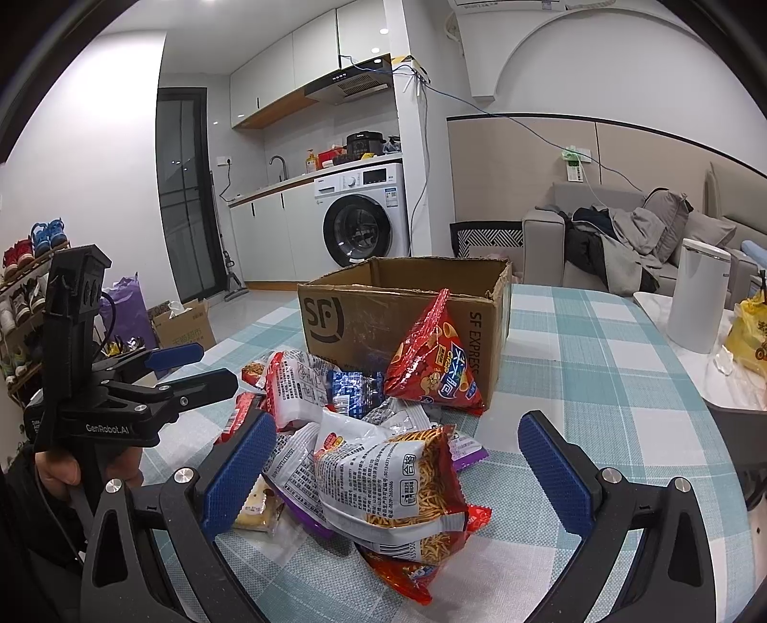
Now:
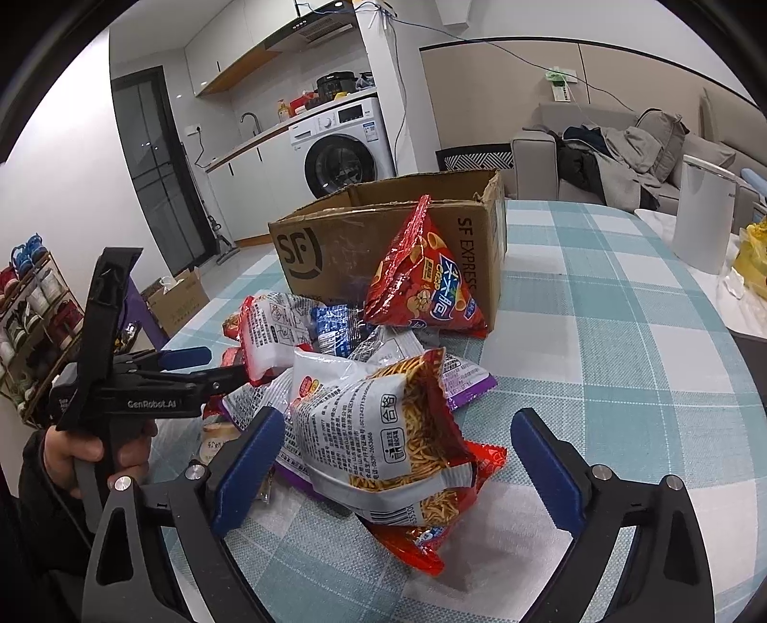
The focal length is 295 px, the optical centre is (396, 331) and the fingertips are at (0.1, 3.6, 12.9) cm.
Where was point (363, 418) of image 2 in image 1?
[387, 470]
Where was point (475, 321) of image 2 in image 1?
[474, 401]
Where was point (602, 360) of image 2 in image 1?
[584, 439]
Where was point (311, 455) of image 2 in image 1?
[333, 496]
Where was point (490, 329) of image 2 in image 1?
[486, 408]
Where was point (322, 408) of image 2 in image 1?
[351, 459]
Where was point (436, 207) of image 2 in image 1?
[453, 300]
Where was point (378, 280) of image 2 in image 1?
[399, 359]
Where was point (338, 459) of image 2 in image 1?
[359, 501]
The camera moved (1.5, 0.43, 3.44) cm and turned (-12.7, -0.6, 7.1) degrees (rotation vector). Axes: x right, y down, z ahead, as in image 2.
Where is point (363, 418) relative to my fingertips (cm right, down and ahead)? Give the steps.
Same point in image 1: (387, 470)
Lens distortion: small
Corrected for the turn = (387, 470) rotated by (12.7, 0.6, -7.1) degrees = (403, 397)
Parallax in x = 403 − 363 = 40 px
Pixels from centre = 403 − 396 = 7 px
Depth = (focal length × move right − pixels from centre × move ahead) ÷ parallax = (295 × 1.5 − 7 × 3.44) ÷ 40 = (442.5 − 24.08) ÷ 40 = 418.42 ÷ 40 = 10.5 cm
Right of the camera = (x − centre x) × depth ÷ focal length = (363 − 396) × 10.5 ÷ 295 = -1.2 cm
Down from the camera = (y − centre y) × depth ÷ focal length = (418 − 331) × 10.5 ÷ 295 = 3.1 cm
From the fingertips = (right, down, depth) − fingertips = (-1.2, 3.1, 10.5) − (0.1, 3.6, 12.9) = (-1.3, -0.5, -2.4) cm
Is that point where the fingertips would close? maybe
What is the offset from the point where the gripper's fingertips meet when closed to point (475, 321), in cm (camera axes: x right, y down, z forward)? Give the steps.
Same point in image 1: (474, 401)
Lens distortion: small
Corrected for the turn = (474, 401) rotated by (12.7, 0.6, -7.1) degrees = (479, 325)
Parallax in x = 479 − 475 = 4 px, too small to triangulate
Depth ≈ 21.6 cm
Right of the camera = (x − centre x) × depth ÷ focal length = (475 − 396) × 21.6 ÷ 295 = 5.8 cm
Down from the camera = (y − centre y) × depth ÷ focal length = (321 − 331) × 21.6 ÷ 295 = -0.7 cm
From the fingertips = (right, down, depth) − fingertips = (5.8, -0.7, 21.6) − (0.1, 3.6, 12.9) = (5.7, -4.3, 8.7) cm
Is that point where the fingertips would close? no
